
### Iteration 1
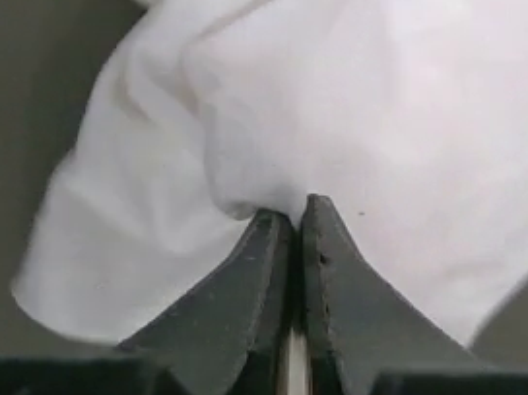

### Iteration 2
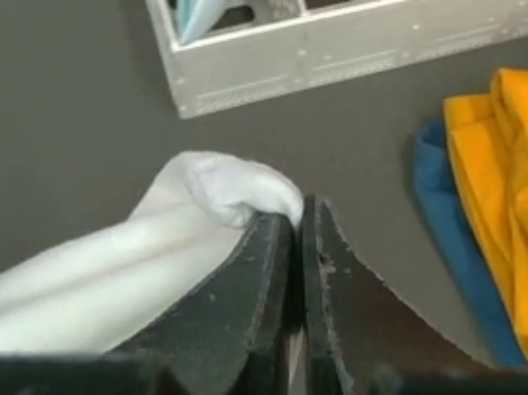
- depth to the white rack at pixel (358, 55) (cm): 51
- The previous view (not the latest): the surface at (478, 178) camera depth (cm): 21
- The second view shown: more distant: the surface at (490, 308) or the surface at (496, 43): surface at (496, 43)

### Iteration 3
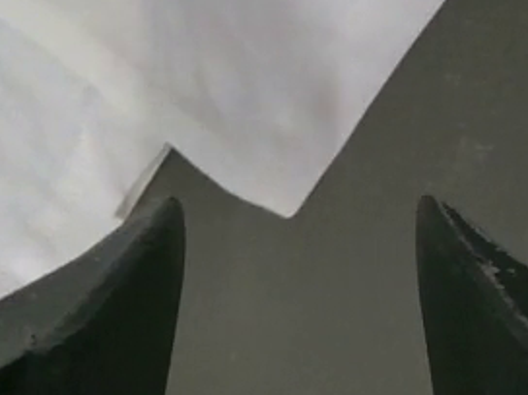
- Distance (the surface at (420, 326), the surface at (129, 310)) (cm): 13
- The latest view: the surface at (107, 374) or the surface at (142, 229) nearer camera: surface at (107, 374)
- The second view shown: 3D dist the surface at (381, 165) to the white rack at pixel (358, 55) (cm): 8
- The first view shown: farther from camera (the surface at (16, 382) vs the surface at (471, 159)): surface at (471, 159)
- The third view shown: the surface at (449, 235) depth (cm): 12
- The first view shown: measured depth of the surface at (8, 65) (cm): 21
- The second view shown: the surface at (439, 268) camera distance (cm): 49
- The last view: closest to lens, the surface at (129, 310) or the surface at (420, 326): surface at (129, 310)
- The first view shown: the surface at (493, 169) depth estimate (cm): 21
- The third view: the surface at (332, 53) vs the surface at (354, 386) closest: surface at (332, 53)
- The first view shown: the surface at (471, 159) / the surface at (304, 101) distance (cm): 5
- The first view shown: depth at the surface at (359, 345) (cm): 8
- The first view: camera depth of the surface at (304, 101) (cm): 19
